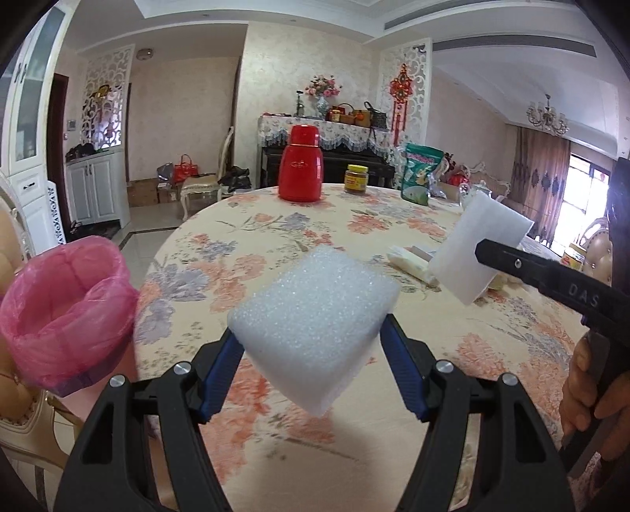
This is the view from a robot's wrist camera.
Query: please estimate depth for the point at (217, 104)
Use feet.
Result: 10.0
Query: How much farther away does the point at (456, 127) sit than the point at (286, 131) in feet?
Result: 3.5
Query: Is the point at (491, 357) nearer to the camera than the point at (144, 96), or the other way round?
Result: point at (491, 357)
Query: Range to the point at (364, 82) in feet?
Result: 8.2
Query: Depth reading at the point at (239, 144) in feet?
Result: 7.9
